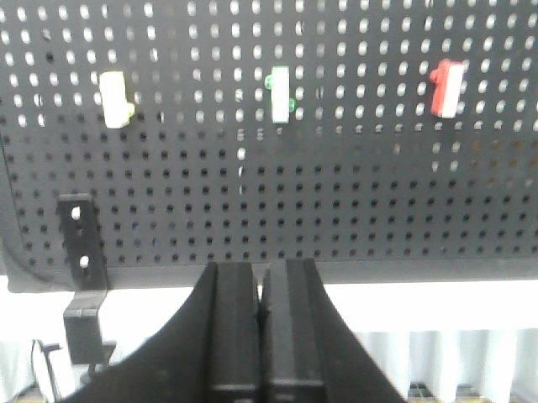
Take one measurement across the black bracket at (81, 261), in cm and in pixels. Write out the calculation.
Physical size ~ 16.0 cm
Opposite edges: (74, 195), (93, 370)
Apparent size = sqrt((93 - 74)**2 + (370 - 195)**2) = 176 px
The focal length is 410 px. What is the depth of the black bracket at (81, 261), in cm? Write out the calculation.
Distance from the camera = focal length * physical size / apparent size = 410 * 16.0 / 176 = 37.3 cm
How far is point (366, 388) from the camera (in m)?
0.065
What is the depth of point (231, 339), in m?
0.083
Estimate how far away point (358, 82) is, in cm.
32.3
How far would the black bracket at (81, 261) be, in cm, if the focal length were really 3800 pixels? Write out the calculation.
Distance from the camera = focal length * physical size / apparent size = 3800 * 16.0 / 176 = 345.5 cm
